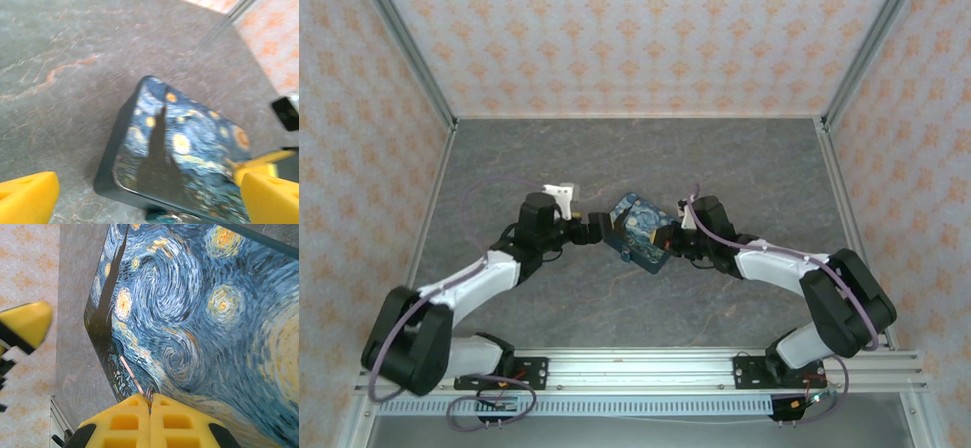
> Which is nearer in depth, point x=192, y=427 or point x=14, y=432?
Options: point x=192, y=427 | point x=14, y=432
point x=192, y=427
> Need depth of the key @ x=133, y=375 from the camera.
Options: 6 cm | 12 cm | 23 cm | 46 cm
12 cm
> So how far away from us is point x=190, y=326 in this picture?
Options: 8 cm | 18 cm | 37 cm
8 cm
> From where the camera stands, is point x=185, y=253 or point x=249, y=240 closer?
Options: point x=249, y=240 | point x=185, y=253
point x=249, y=240
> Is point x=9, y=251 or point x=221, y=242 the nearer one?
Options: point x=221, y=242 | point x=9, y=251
point x=221, y=242
